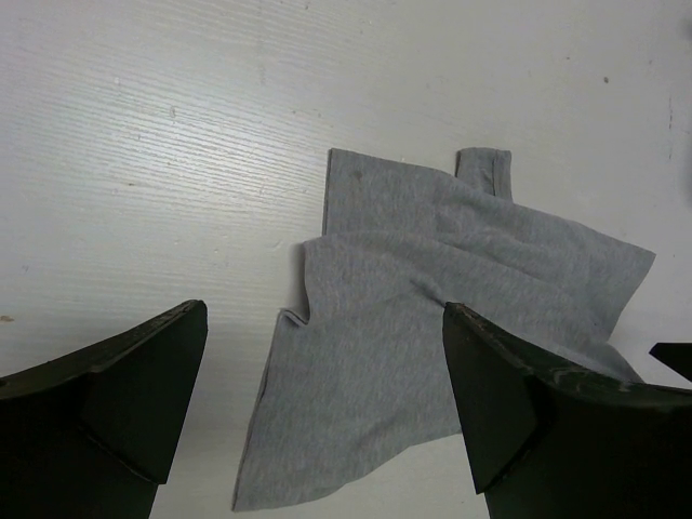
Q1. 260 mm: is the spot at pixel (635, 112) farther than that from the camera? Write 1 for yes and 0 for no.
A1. 1

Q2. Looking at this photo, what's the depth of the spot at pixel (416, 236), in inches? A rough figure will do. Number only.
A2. 13

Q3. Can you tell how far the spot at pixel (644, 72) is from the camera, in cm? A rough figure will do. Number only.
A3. 44

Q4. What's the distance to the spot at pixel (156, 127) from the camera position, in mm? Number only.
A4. 260

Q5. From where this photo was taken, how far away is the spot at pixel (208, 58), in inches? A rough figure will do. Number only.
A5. 11

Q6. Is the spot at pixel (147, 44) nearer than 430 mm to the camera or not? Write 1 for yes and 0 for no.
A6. 1

